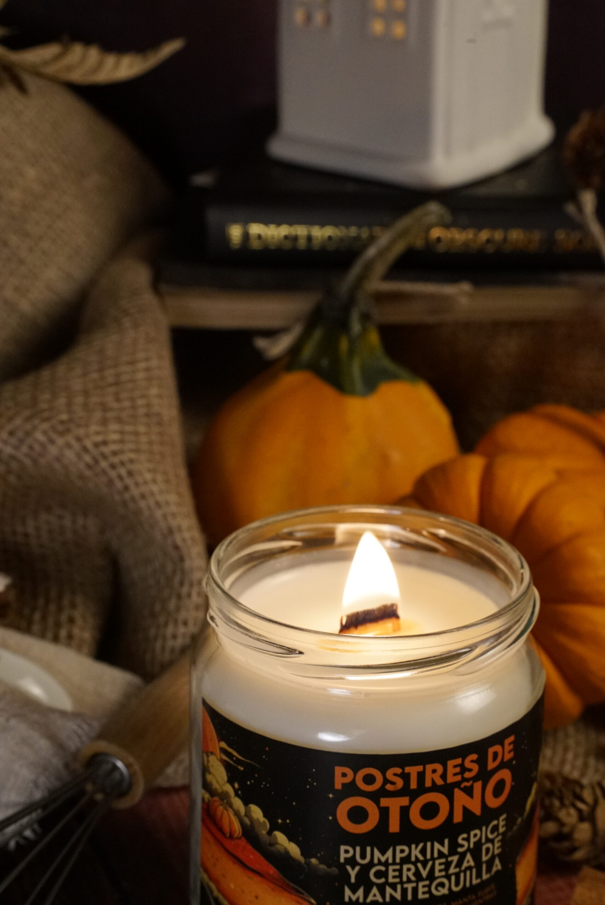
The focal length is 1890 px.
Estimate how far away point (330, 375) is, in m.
0.518
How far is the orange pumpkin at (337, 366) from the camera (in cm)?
55.8
